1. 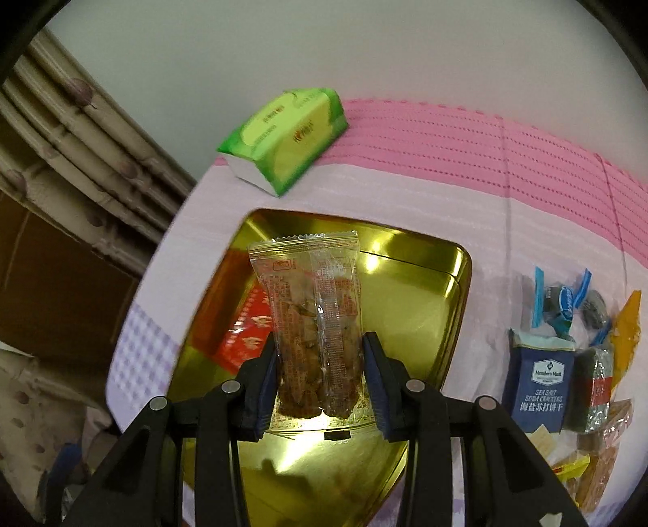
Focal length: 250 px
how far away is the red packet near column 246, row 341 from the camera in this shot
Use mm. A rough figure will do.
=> ~191mm
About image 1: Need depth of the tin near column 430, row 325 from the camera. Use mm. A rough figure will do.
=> ~163mm
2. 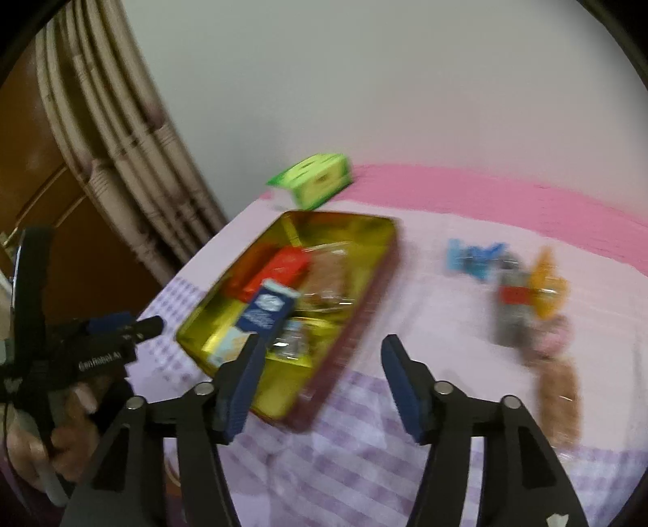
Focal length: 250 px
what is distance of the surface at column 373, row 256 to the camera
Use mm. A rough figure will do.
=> ~301mm
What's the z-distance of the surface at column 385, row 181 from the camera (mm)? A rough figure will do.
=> ~426mm
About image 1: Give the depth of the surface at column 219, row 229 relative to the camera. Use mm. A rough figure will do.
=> ~283mm
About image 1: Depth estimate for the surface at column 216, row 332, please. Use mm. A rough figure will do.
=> ~198mm
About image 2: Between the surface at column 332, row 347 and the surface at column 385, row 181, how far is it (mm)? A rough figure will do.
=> ~349mm
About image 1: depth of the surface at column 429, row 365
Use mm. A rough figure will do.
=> ~152mm
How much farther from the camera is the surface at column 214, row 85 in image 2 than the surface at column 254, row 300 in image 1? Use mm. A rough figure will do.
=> 303mm
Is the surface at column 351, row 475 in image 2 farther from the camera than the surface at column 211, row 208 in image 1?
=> No
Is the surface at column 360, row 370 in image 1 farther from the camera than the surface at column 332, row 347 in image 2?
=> No
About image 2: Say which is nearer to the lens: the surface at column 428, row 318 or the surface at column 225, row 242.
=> The surface at column 428, row 318
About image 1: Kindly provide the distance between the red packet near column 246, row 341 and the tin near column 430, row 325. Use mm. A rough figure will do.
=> ~143mm
